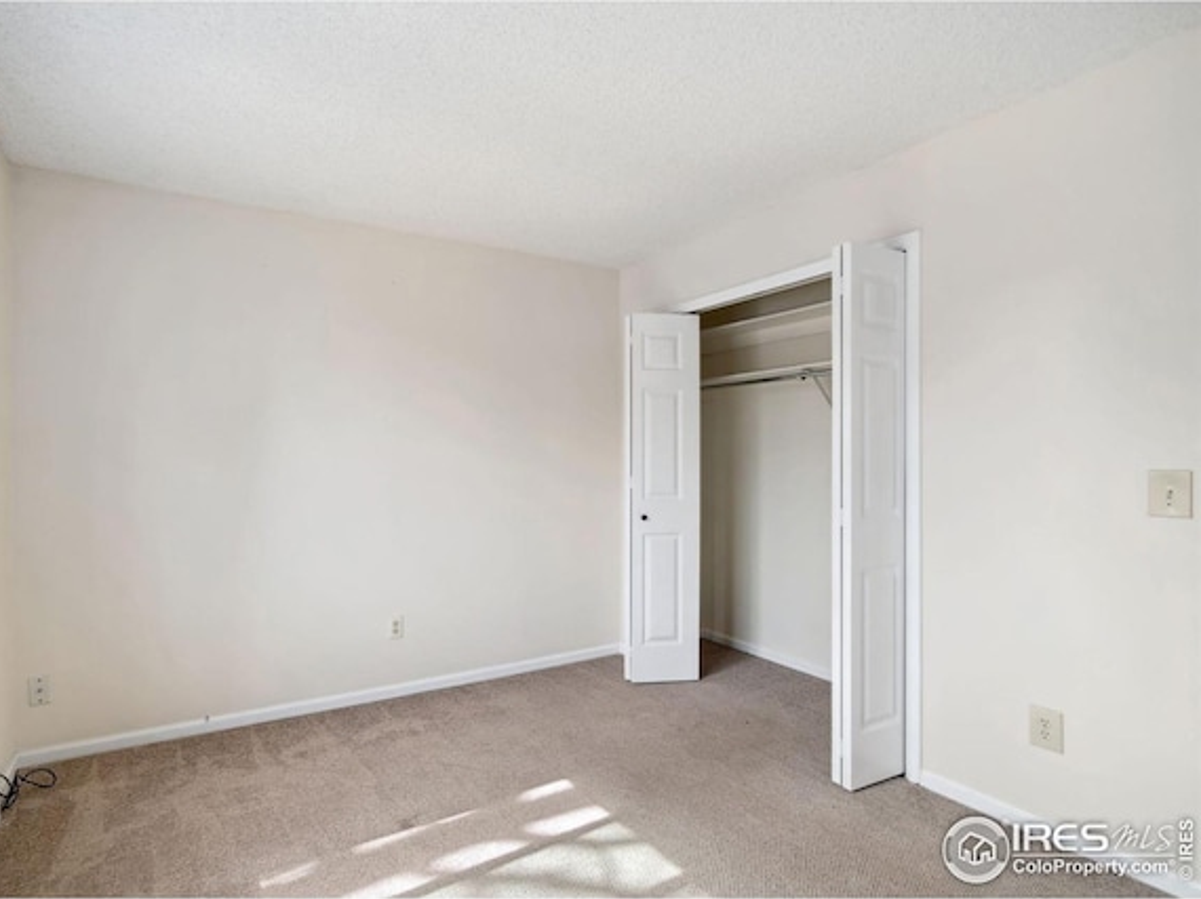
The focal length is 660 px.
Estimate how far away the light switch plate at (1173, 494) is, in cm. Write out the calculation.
Edges: (1170, 469), (1170, 518)
Physical size ≈ 14.4 cm
Apparent size = 518 − 469 = 49 px
Distance = focal length × physical size / apparent size = 660 × 14.4 / 49 = 194.0 cm
